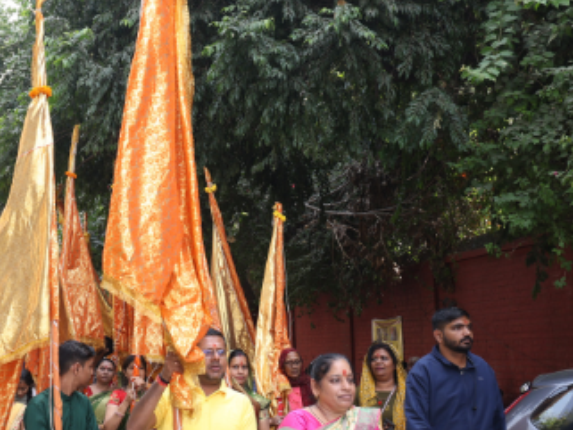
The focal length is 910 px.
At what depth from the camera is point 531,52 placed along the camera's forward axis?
7.48m

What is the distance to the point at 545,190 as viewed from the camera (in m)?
7.03

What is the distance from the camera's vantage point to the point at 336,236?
40.9 ft

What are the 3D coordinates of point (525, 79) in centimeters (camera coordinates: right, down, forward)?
(179, -103, 750)

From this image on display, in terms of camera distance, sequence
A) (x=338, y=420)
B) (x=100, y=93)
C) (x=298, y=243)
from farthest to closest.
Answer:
(x=298, y=243) → (x=100, y=93) → (x=338, y=420)

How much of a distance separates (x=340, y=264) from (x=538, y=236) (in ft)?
16.5

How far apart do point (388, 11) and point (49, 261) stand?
181 inches

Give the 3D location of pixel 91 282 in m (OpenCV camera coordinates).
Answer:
(-1.93, 0.67, 8.87)

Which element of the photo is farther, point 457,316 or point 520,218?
point 520,218

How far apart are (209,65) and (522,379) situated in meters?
4.66

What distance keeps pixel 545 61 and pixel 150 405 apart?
14.9 feet

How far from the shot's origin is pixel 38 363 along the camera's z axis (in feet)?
17.8

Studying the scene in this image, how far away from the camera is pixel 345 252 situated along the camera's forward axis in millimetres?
12469

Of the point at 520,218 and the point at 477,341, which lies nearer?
the point at 520,218

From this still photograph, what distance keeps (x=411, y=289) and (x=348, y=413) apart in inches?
335

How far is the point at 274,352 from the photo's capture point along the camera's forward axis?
8.00m

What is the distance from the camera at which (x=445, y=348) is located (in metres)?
4.96

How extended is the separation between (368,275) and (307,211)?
117cm

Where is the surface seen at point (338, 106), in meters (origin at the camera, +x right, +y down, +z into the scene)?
(0.44, -0.98, 8.51)

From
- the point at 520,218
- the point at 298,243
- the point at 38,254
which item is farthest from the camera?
the point at 298,243

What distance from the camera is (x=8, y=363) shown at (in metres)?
4.91

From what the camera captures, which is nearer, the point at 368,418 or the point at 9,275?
the point at 368,418

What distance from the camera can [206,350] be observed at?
4.15 meters
